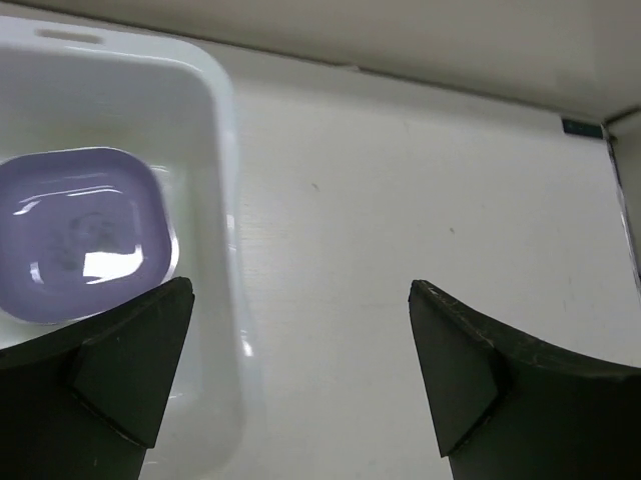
**Tell me the distance from the viewpoint to the spot at [137, 219].**
Depth: 35.5cm.

**how far is it the spot at [385, 202] to the purple plate seen at [80, 230]**
roughly 34.1cm

**Does the gap between the lens and the purple plate seen at [80, 230] exceed 20cm? Answer yes or no.**
yes

**depth of the spot at [564, 353]**
Roughly 7.7cm from the viewpoint.

**the spot at [379, 162] further than 30cm from cam
Answer yes or no.**
yes

**the camera and the spot at [430, 167] more than 24cm apart? Answer yes or no.**
yes

**i need the depth for the spot at [230, 124]**
It's about 29.7cm away.

